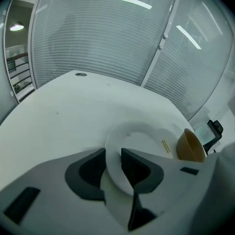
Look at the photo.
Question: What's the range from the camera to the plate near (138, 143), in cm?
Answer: 13.6 cm

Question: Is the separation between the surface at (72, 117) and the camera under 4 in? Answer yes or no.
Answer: No

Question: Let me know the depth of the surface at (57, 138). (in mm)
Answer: 97 mm

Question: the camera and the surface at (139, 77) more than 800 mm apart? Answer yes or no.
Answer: No

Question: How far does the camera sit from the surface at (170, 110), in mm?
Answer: 355 mm

